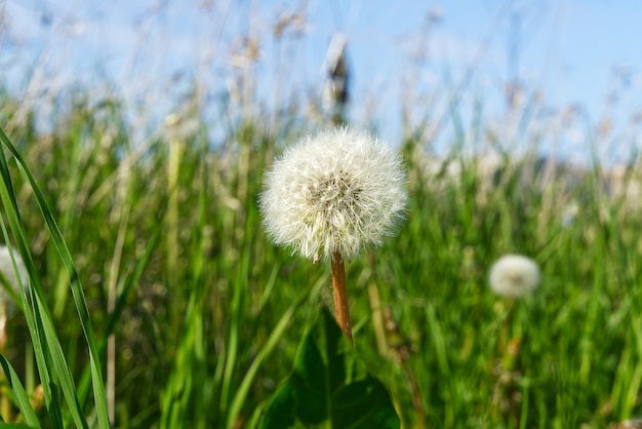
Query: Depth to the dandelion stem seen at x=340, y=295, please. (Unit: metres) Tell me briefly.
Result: Measured from the camera, the dandelion stem seen at x=340, y=295 is 0.344 metres away.
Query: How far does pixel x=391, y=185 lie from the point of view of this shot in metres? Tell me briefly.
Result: The range from the camera to pixel x=391, y=185 is 0.390 metres.
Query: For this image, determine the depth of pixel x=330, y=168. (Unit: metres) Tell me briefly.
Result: Pixel x=330, y=168 sits 0.391 metres from the camera.
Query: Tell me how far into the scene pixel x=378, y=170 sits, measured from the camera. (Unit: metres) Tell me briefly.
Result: The camera is separated from pixel x=378, y=170 by 0.392 metres.
